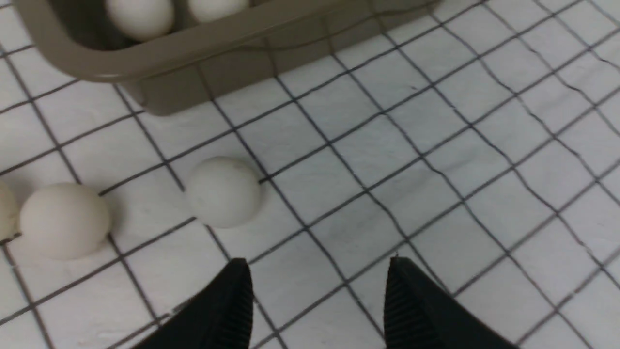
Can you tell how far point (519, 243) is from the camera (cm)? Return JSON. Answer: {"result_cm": 28.7}
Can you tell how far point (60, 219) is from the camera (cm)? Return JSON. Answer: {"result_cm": 22.0}
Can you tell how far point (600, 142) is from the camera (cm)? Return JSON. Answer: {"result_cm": 33.6}
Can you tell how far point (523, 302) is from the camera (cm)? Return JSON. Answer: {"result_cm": 26.9}
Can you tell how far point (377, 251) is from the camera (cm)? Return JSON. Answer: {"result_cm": 27.1}
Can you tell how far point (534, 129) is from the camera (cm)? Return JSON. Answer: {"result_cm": 33.3}
